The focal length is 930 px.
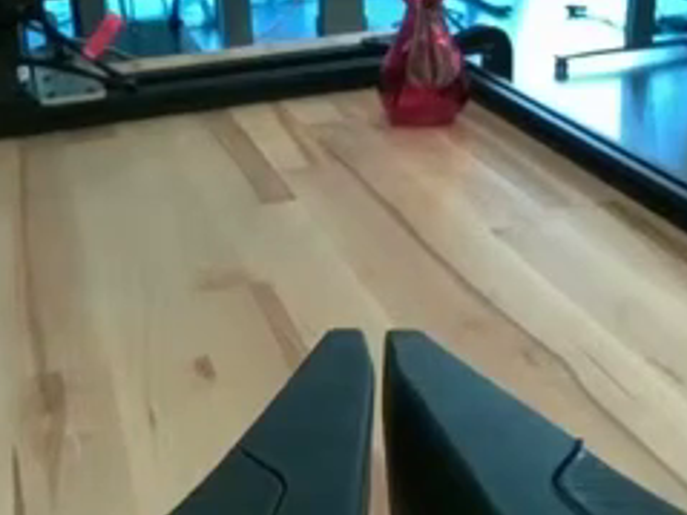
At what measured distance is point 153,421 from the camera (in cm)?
38.3

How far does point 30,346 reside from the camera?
1.428 feet

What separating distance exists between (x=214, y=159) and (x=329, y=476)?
586mm

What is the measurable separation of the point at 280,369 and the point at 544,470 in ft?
1.13

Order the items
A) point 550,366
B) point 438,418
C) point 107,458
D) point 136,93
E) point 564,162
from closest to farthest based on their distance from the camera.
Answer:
point 438,418
point 107,458
point 550,366
point 564,162
point 136,93

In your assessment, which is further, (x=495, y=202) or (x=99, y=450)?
(x=495, y=202)

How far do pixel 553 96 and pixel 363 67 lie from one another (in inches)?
106.17

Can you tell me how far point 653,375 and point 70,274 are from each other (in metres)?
0.30

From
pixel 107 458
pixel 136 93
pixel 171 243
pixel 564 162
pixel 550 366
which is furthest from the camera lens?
pixel 136 93

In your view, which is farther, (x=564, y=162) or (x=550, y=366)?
(x=564, y=162)

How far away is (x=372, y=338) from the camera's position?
17.08 inches

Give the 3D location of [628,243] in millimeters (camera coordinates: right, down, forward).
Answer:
(152, -8, 508)

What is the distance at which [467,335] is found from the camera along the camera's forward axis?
1.425 ft

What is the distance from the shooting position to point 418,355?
0.322ft

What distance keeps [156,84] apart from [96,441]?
453 mm

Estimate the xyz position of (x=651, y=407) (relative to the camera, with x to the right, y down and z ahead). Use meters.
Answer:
(0.122, 0.059, 0.381)

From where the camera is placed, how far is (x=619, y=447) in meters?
0.36

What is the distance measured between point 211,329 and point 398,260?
0.370 feet

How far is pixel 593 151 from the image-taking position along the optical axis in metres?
0.60

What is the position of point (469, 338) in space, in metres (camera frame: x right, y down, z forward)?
(0.057, 0.036, 0.432)

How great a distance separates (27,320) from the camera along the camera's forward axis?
1.500 ft

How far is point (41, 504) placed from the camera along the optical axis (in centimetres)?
33.9

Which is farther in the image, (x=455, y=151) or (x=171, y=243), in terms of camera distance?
(x=455, y=151)
